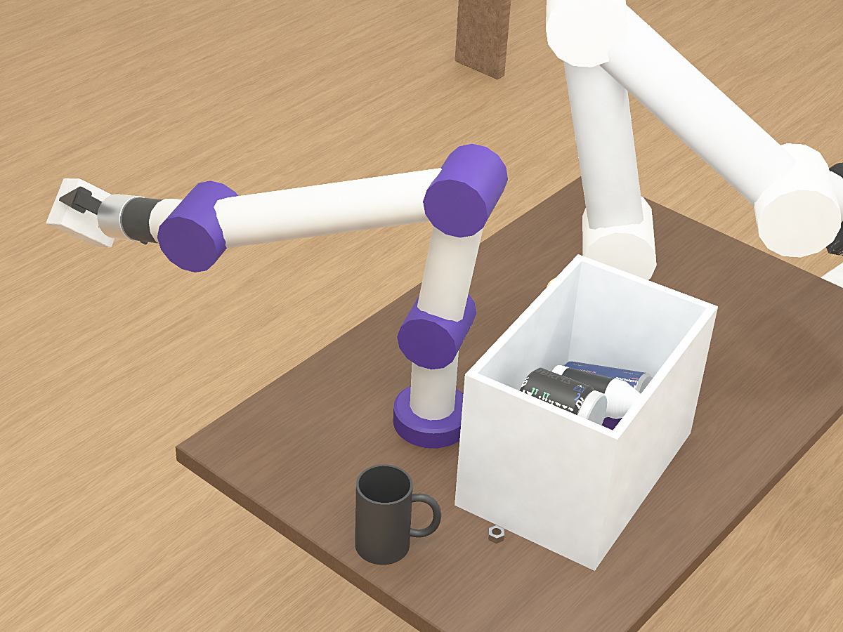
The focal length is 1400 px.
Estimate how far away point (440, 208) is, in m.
1.654
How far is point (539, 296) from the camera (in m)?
1.796
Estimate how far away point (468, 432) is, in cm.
171.8
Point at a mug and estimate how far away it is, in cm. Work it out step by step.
Position in the image: (388, 520)
Opposite edges: (397, 561), (399, 468)
Size in pixels = √((399 − 397)² + (561 − 468)²) = 93 px
Real size ≈ 11.6 cm
Depth = focal length × real size / size in pixels = 1400 × 11.6 / 93 = 174.6 cm
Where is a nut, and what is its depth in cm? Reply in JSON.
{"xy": [496, 537], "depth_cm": 174.8}
